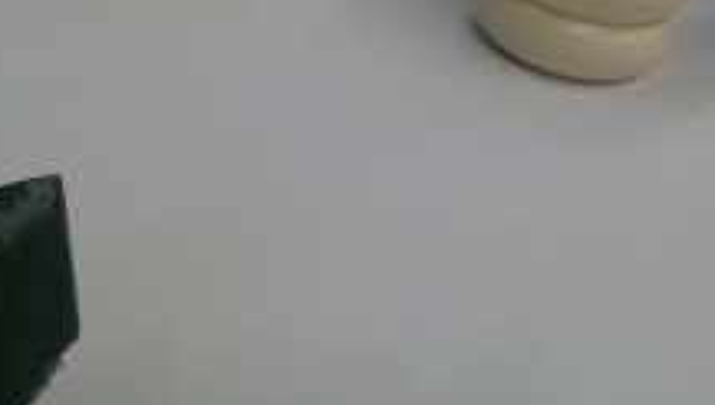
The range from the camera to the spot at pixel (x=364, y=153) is 0.283 m.
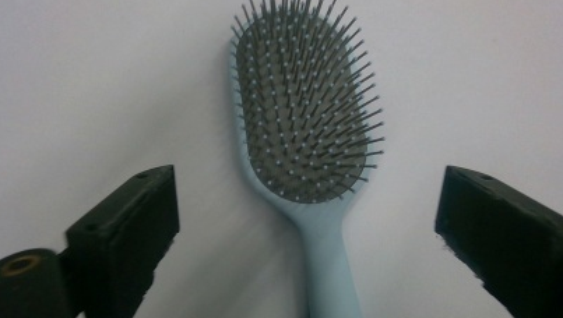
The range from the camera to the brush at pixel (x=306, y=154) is 0.151 m.
